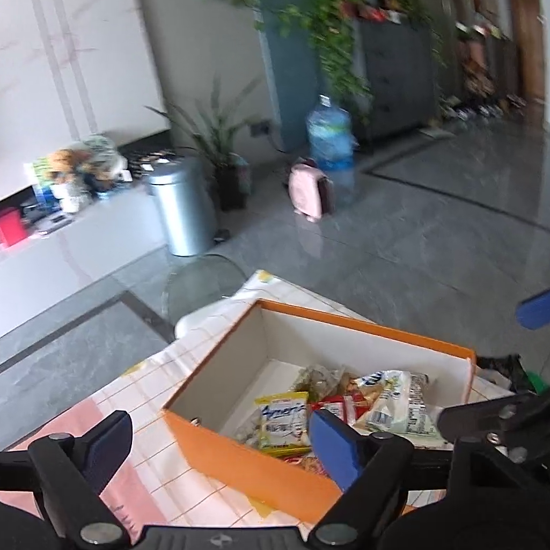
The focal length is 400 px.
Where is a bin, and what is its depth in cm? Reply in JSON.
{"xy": [175, 185], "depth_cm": 156.9}
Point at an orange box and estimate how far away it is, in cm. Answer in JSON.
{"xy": [259, 357], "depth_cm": 56.8}
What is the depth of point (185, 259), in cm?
173.3
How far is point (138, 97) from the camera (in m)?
1.713
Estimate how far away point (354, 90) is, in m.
2.170
